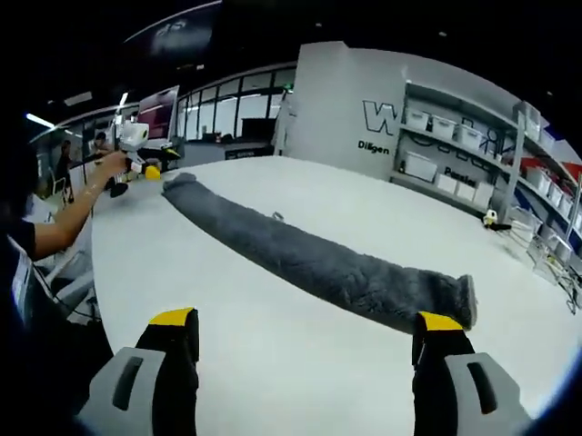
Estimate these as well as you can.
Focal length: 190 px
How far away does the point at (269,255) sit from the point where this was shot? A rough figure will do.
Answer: Roughly 256 millimeters from the viewpoint.
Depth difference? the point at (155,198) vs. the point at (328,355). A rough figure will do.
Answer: Estimated 270 millimeters.
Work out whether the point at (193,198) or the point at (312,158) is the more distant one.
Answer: The point at (312,158), by depth.
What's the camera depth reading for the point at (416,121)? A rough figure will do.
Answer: Maybe 1630 millimeters.
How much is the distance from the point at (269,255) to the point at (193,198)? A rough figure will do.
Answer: The distance is about 258 millimeters.
